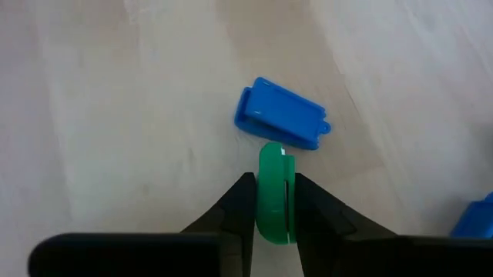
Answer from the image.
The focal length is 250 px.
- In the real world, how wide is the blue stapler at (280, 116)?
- 22 mm
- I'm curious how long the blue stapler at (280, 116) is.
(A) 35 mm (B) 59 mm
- (A)
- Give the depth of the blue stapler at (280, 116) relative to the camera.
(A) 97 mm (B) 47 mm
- (A)
